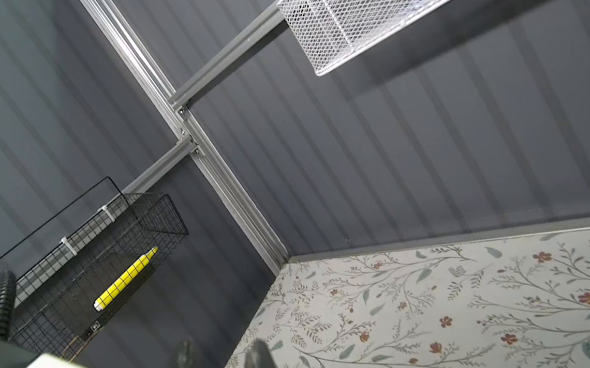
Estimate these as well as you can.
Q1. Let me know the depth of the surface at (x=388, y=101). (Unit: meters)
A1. 0.597

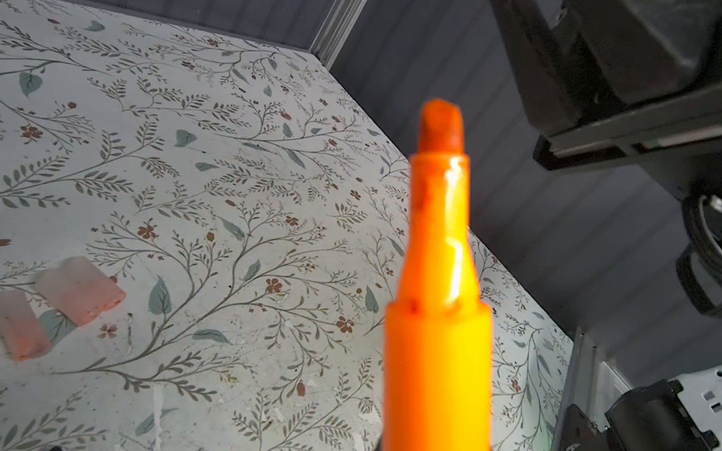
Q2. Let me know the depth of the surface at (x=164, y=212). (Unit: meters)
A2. 0.375

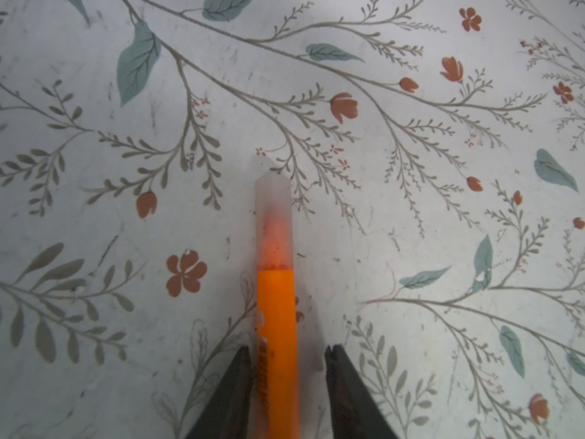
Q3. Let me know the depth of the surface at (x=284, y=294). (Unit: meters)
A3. 0.093

